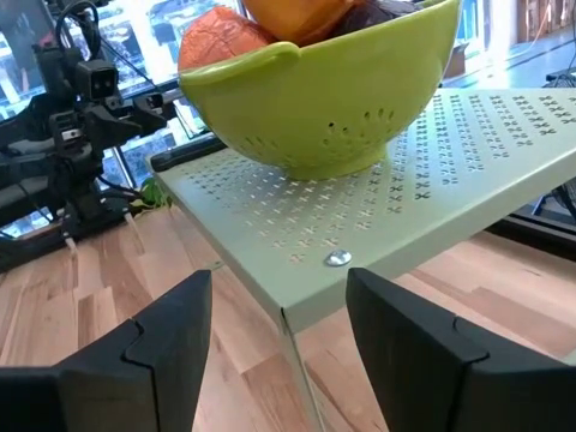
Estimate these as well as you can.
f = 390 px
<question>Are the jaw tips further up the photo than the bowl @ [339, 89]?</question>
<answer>No.</answer>
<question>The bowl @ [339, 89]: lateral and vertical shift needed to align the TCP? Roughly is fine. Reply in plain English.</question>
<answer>The move is 1 inch right and 2 inches up.</answer>
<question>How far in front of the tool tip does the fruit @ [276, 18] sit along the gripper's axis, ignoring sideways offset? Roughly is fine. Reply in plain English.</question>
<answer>About 4 inches.</answer>
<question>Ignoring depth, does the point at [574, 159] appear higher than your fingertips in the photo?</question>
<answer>Yes.</answer>
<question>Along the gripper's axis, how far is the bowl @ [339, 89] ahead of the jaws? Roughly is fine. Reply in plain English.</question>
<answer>3 inches from the fingertips.</answer>
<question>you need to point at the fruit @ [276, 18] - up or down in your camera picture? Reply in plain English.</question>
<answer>Up, as the camera sees it.</answer>
